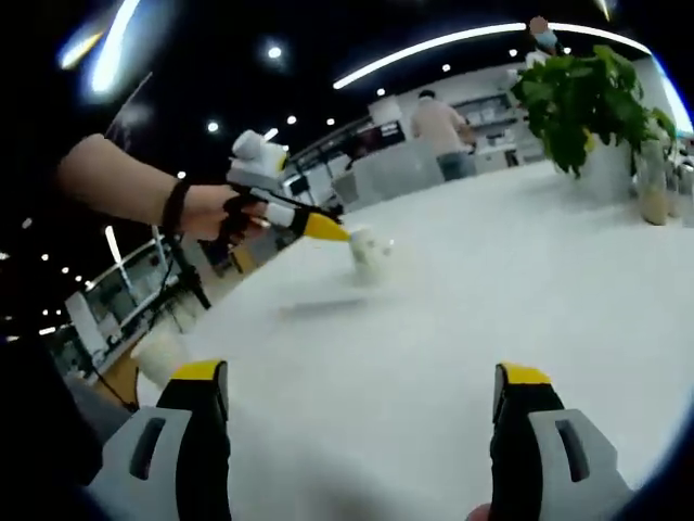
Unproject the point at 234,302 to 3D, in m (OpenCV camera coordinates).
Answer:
(-0.353, 0.107, 0.580)

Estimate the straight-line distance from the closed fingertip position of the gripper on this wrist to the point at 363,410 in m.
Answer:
0.06

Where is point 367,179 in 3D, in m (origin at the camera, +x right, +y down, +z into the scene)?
(0.042, -0.447, 1.157)

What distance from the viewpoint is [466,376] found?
0.14 metres

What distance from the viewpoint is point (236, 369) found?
264 mm

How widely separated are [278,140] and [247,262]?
2.95m

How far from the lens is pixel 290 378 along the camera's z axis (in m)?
0.22

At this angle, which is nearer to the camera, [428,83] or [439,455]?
[439,455]

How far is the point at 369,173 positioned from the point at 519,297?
1094mm

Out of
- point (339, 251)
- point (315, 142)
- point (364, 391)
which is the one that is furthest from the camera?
point (315, 142)

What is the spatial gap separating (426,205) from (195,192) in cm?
63.0

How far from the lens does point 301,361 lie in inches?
9.30

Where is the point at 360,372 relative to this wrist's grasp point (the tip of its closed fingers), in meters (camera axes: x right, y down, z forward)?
(-0.010, 0.042, 0.063)

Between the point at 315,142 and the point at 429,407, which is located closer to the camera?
the point at 429,407

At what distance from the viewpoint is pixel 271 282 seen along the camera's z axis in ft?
1.96

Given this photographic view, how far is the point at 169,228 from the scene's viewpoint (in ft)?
0.70

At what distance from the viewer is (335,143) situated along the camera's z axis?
16.526ft

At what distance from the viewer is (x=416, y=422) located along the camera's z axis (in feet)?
0.41

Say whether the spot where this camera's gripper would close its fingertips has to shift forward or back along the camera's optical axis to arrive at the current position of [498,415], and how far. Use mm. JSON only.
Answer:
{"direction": "back", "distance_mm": 60}

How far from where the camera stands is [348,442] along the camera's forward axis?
127 millimetres

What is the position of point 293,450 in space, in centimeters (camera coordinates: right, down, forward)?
(-5.1, 14.4, 12.9)

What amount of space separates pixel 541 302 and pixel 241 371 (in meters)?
0.36

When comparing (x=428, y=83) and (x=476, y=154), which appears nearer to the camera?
(x=476, y=154)

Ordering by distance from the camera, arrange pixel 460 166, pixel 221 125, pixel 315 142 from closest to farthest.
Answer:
pixel 460 166
pixel 221 125
pixel 315 142

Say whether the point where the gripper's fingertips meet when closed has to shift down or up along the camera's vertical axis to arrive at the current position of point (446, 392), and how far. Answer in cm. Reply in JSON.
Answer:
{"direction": "down", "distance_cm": 3.5}

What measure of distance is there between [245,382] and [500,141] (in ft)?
16.90

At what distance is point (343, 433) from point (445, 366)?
0.307 ft
